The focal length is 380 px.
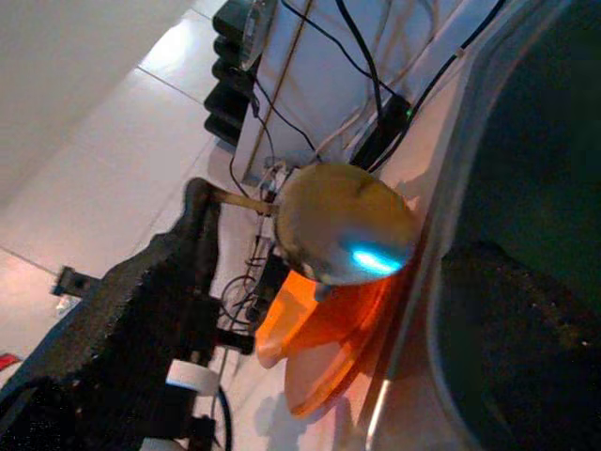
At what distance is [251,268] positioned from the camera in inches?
34.85

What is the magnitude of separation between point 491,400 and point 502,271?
0.086 ft

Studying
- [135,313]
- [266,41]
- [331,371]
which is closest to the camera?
[135,313]

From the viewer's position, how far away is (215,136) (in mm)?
1000

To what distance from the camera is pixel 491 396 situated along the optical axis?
2.98 inches

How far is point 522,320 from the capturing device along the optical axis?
0.074m

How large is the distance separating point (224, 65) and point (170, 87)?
1.210 ft

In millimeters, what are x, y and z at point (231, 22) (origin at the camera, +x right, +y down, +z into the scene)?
(-118, -333, 627)

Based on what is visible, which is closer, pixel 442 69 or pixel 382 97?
pixel 442 69

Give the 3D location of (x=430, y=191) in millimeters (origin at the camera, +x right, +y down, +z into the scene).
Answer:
(116, -26, 337)

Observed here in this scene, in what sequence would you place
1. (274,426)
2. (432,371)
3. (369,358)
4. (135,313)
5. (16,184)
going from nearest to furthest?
1. (135,313)
2. (432,371)
3. (369,358)
4. (274,426)
5. (16,184)

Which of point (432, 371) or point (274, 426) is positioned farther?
point (274, 426)

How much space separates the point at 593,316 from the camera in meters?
0.066

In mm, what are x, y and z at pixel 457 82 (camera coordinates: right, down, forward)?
(170, -151, 409)

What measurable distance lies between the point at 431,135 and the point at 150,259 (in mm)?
384

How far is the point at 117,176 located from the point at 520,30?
86.1 cm

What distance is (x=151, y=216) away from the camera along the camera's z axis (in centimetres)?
88.7

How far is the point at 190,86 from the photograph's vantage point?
3.426ft

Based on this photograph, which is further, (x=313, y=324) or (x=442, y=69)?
(x=442, y=69)

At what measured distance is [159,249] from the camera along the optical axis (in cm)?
8.4

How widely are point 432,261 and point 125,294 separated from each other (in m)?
0.243

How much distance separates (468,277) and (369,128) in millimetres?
547

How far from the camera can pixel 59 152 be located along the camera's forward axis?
2.933 feet
